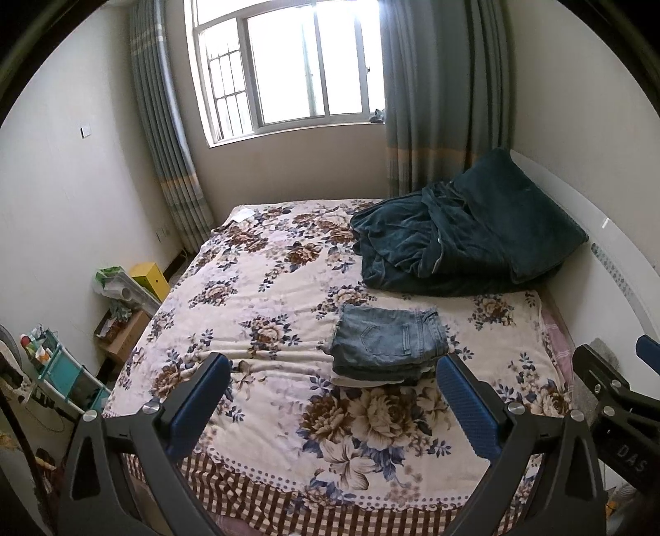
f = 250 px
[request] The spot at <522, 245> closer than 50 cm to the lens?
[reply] no
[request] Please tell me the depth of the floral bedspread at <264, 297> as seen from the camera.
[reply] Somewhere near 94 cm.
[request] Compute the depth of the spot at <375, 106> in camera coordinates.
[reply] About 134 cm.
